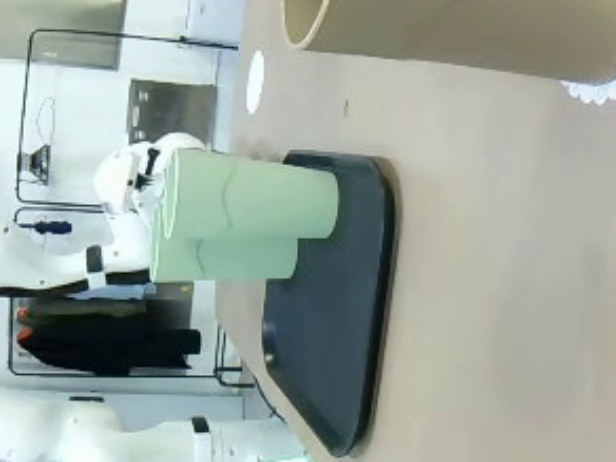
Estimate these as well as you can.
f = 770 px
Estimate the real-world distance between point (347, 66) and point (77, 87). I need it in cm. Don't use digits.
Answer: three hundred eighty-four centimetres
Estimate the real-world distance between point (479, 218) and point (100, 357). I need it in cm. Don't use digits.
Answer: four hundred twenty-four centimetres
Estimate the real-world distance between point (347, 60) and point (184, 66). I need it in cm. Don't use digits.
Answer: three hundred eighty-five centimetres
Which one is more distant from the lens: point (479, 218) or point (347, 66)?
Answer: point (347, 66)
From this vantage point, how far off is point (100, 357)? I need it in cm. Don't use digits.
Answer: four hundred forty-three centimetres
What distance is point (180, 100) from the camera at? I need it in cm. Don't use digits.
Answer: four hundred forty-four centimetres
